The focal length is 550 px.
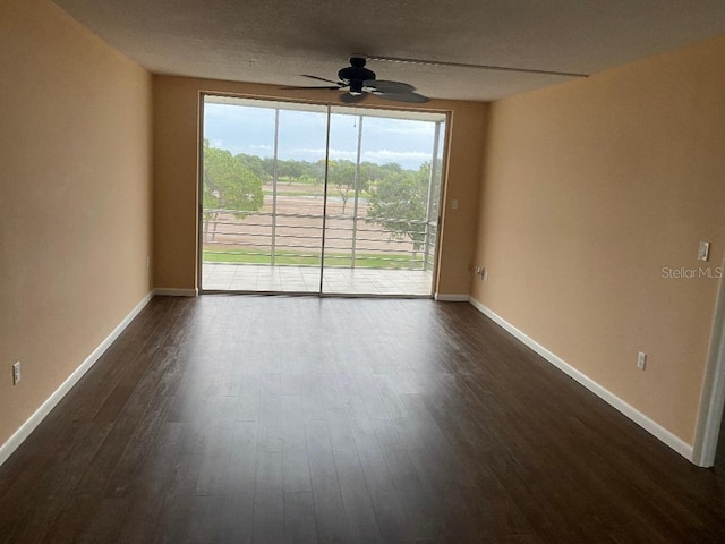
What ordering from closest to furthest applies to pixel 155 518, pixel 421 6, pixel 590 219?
pixel 155 518
pixel 421 6
pixel 590 219

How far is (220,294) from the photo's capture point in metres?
6.42

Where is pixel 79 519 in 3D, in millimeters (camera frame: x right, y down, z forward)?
(-1170, 1024, 2258)

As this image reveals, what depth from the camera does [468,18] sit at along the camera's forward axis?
9.70ft

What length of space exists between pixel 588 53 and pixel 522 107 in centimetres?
196

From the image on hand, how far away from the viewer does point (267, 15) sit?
3.13 m

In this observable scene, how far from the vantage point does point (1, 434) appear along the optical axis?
2641 mm

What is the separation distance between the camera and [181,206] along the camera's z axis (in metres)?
6.10

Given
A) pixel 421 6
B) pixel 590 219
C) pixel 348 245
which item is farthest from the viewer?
pixel 348 245

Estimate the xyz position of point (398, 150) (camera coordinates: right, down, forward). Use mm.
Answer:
(506, -1726, 7734)

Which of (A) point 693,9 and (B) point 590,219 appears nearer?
(A) point 693,9

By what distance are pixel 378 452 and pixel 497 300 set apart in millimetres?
3406

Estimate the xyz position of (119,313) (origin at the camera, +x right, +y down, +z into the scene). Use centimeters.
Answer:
(-213, 36, 479)

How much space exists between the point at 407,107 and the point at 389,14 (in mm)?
3481

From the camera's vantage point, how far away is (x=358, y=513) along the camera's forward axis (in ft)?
7.91

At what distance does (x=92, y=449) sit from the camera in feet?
9.25

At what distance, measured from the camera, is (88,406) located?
3.33m

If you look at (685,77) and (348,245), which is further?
(348,245)

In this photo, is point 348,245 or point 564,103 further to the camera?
point 348,245

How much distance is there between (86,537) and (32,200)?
5.78ft

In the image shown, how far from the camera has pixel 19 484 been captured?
247 centimetres

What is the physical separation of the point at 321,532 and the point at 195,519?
1.75 ft

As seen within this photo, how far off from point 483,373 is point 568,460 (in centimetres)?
135
